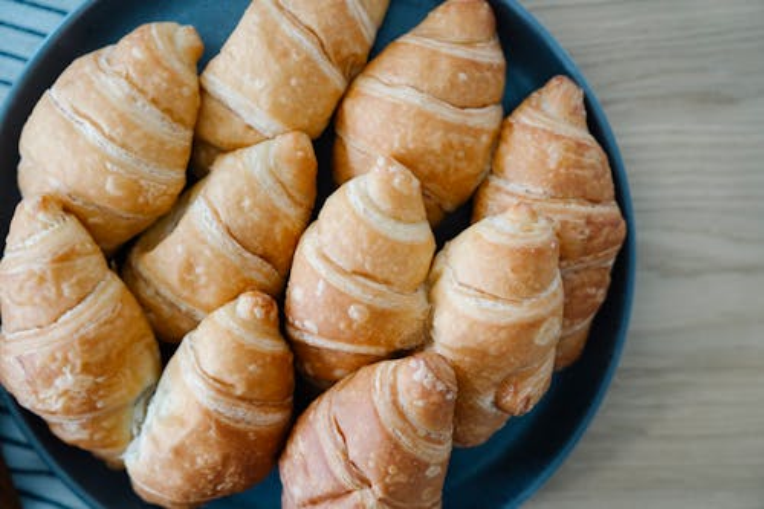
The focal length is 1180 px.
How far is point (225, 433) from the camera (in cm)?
46.0
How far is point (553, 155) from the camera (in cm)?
47.5
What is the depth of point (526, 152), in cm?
48.0
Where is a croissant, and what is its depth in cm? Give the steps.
Position in the image: (563, 196)
Endpoints: (535, 92), (581, 352)
Size in the image = √((581 - 535)² + (352 - 92)²) = 264 px
Physical size ≈ 10.7 cm
Depth = focal length · physical size / size in the image = 1180 · 10.7 / 264 = 47.8 cm
